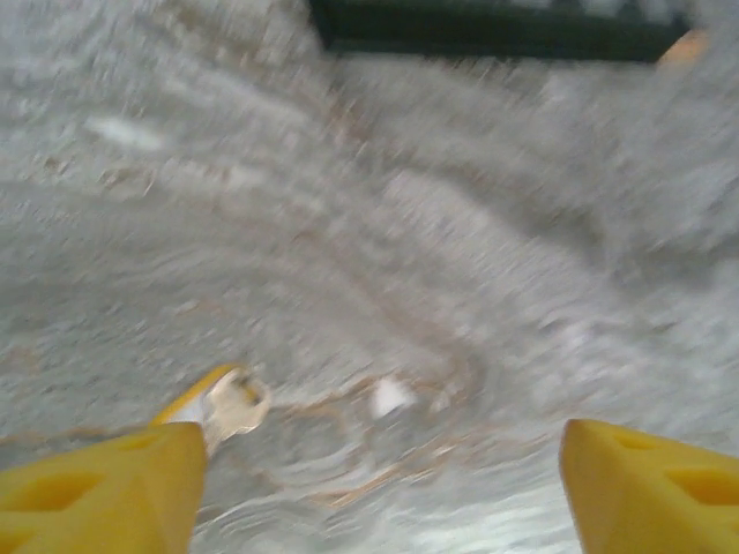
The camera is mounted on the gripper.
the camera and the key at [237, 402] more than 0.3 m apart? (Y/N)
N
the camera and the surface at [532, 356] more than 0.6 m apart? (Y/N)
N
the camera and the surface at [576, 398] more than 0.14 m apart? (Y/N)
Y
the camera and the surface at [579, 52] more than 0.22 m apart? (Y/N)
Y
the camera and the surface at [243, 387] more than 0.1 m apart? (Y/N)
Y
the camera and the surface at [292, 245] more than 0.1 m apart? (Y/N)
Y
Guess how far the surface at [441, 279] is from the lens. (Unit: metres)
around 0.256 m
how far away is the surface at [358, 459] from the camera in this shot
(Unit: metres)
around 0.206 m
